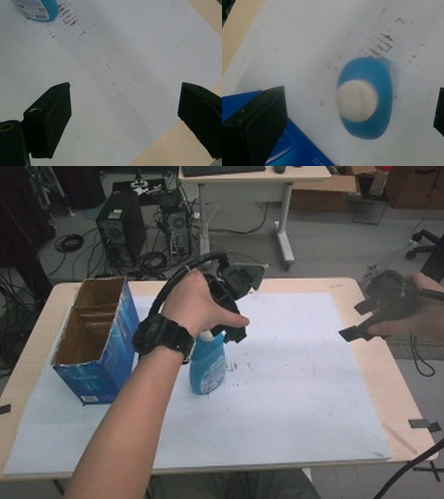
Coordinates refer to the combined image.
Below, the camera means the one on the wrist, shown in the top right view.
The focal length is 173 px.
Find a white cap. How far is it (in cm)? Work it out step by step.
Pixel: (357, 100)
Edges: (357, 80), (357, 122)
Span in pixels = 122 − 80 = 42 px
Real span ≈ 3.2 cm
Depth = focal length × real span / span in pixels = 173 × 3.2 / 42 = 13.2 cm
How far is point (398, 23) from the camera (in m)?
0.292
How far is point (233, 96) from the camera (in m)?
0.324
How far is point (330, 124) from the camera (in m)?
0.351
